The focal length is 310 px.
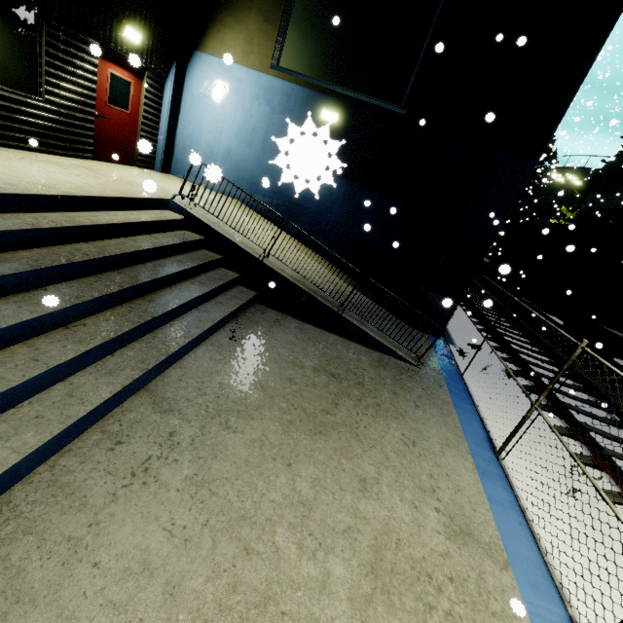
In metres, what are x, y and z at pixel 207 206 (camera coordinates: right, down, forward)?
(-2.59, -2.62, 7.79)

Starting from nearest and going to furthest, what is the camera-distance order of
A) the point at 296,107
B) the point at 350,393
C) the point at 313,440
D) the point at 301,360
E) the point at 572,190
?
the point at 313,440
the point at 350,393
the point at 301,360
the point at 296,107
the point at 572,190

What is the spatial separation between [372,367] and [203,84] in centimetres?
944

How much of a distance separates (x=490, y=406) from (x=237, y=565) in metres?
5.80

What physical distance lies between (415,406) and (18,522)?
16.5 ft

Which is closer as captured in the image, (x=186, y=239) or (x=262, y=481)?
(x=262, y=481)

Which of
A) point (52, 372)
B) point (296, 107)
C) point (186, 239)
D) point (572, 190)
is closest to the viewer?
point (52, 372)

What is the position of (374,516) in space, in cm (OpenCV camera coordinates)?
(66, 214, 325)

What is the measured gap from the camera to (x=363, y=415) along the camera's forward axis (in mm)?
4715

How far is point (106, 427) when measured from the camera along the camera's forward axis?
10.3ft

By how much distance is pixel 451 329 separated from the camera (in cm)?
1046

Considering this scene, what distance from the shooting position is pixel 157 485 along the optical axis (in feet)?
9.24

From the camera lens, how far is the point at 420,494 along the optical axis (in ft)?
12.2

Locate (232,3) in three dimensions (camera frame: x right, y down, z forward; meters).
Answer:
(-2.14, -8.31, 8.40)

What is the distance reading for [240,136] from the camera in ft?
30.9

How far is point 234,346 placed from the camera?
5.23m

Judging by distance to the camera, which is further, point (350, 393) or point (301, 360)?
point (301, 360)

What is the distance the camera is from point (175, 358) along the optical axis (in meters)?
4.32

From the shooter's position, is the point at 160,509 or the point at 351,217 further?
the point at 351,217

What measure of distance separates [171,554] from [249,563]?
0.61m

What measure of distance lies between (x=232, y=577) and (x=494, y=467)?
4003 mm

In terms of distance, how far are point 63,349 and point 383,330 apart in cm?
606

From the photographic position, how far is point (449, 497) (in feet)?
12.5
